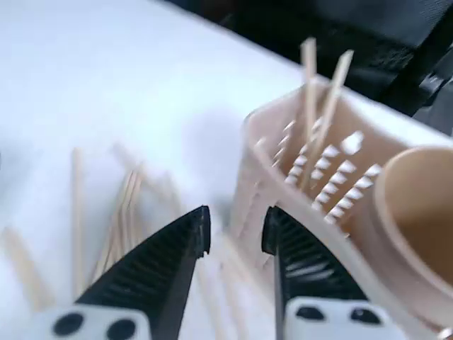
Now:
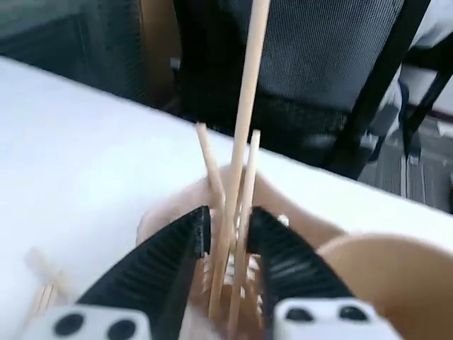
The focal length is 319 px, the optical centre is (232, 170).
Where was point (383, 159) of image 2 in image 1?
[439, 104]
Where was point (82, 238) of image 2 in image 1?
[157, 140]
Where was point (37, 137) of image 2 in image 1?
[114, 46]
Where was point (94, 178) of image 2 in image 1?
[165, 90]
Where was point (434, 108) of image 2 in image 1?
out of view
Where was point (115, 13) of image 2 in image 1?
out of view
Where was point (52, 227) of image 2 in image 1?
[132, 127]
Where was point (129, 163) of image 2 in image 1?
[196, 79]
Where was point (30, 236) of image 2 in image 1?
[115, 133]
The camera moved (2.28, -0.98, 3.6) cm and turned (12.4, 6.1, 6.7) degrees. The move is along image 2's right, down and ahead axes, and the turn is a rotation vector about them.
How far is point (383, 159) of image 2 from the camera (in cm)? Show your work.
Same point in image 1: (439, 104)
Lens distortion: small
Without the rotation = (439, 104) rotated by (-12.4, -6.1, -6.7) degrees = (385, 156)
Shift in y = 156 − 159 = -3 px, too small to triangulate
Estimated depth ≈ 153.1 cm
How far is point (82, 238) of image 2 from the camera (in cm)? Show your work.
Same point in image 1: (157, 140)
Lens distortion: small
Without the rotation = (157, 140) rotated by (-12.4, -6.1, -6.7) degrees = (120, 221)
Shift in x = 120 − 82 = 38 px
Pixels from centre = 120 − 232 = -112 px
Depth = (focal length × move right − pixels from centre × move ahead) ÷ shift = (319 × 2.28 − (-112) × 3.6) ÷ 38 = (727.32 − (-403.2)) ÷ 38 = 1130.52 ÷ 38 = 29.8 cm
